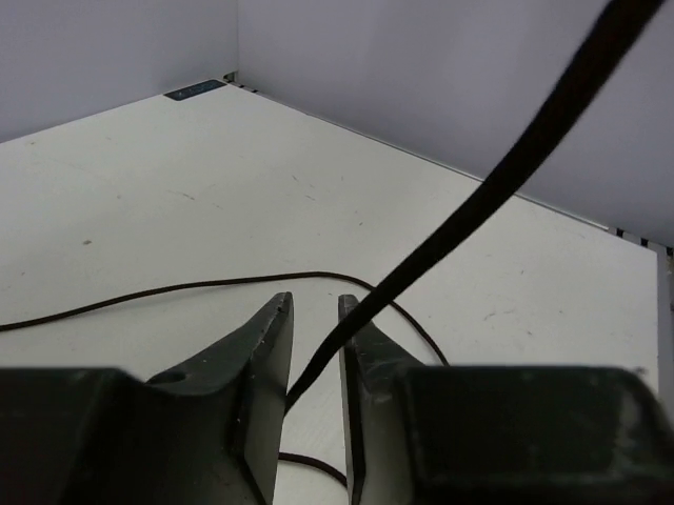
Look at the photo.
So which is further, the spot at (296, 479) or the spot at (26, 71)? the spot at (26, 71)
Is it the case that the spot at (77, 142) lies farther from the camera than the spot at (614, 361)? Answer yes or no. yes
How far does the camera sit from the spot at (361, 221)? 45.5 centimeters
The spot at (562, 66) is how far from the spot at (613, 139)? 11.0 centimeters
